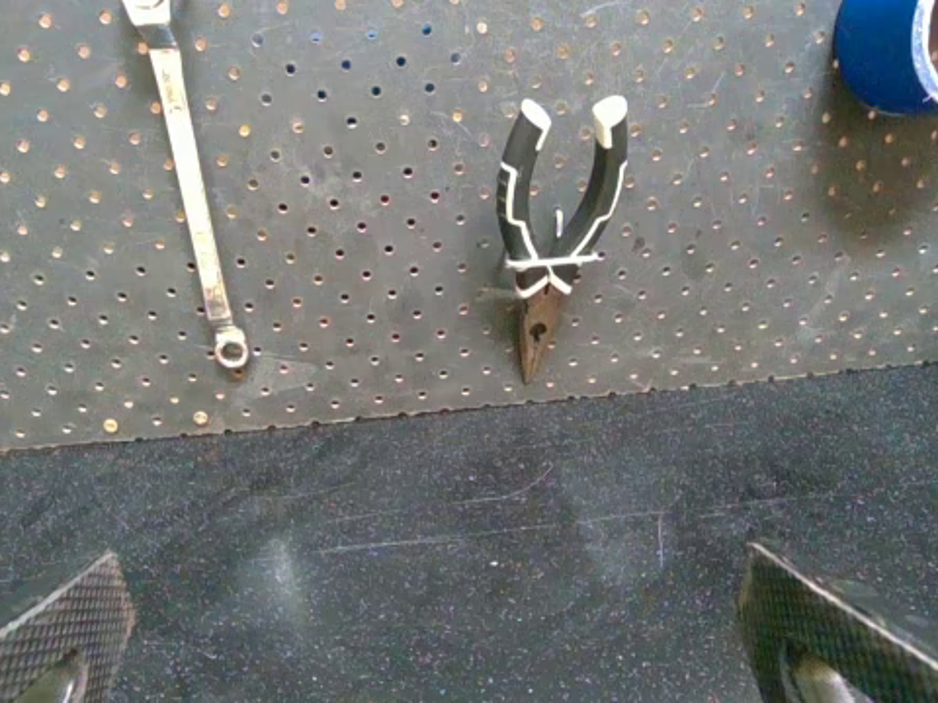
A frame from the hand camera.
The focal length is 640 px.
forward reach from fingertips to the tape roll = 9.6 inches.
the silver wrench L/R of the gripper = Left.
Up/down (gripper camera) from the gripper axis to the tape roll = Up.
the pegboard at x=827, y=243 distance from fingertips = 14.3 inches.
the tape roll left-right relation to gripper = Right.
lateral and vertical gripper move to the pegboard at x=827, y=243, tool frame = Right: 8.5 inches and down: 1.2 inches.
